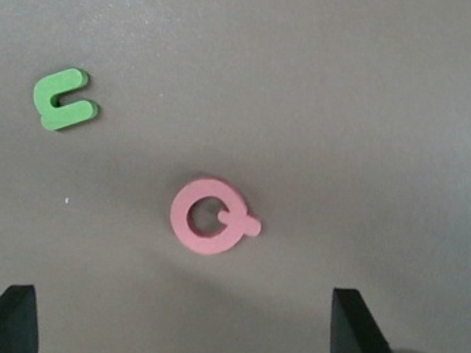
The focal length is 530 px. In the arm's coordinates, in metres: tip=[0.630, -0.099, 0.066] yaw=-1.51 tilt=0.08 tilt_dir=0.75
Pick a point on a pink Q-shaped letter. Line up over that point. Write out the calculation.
Pink Q-shaped letter: at (234, 217)
Spot straight below the gripper: (202, 255)
Gap right in the image ≈ 0.014 m
Gap up in the image ≈ 0.019 m
Image right, in the arm's axes = (cos(yaw), sin(yaw)) = (cos(-1.51), sin(-1.51)) = (0.061, -0.998)
Image up, in the arm's axes = (-sin(yaw), cos(yaw)) = (0.998, 0.061)
Move = gap right × image right + gap up × image up = 0.014 × (0.061, -0.998) + 0.019 × (0.998, 0.061) = (0.020, -0.013) m
Goal = tip + move = (0.630, -0.099) + (0.020, -0.013) = (0.650, -0.112) m
Distance to move = √(0.020² + (-0.013)²) = 0.024 m
Lined up before moving (within 0.02 m)? 0.024 ≥ 0.02, so no
